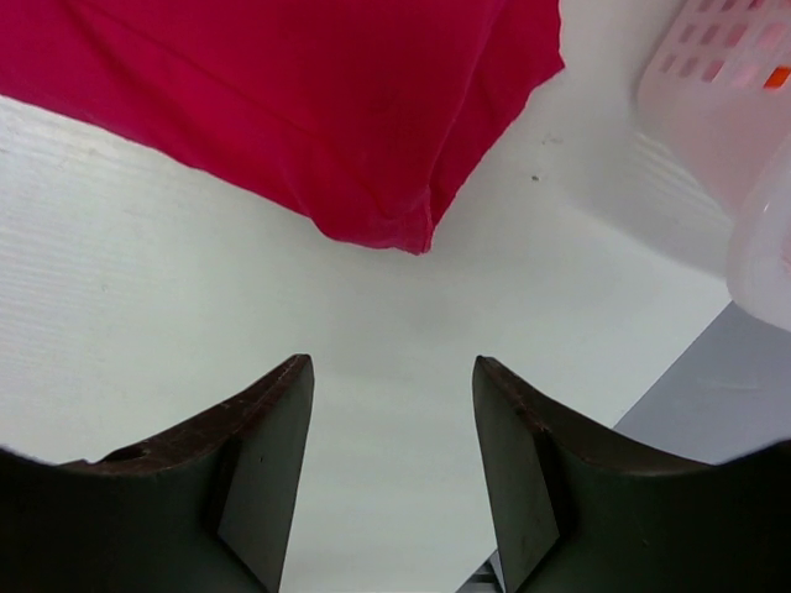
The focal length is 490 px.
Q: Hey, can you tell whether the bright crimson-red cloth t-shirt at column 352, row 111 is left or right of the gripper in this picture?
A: left
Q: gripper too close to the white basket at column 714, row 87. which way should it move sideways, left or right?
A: left
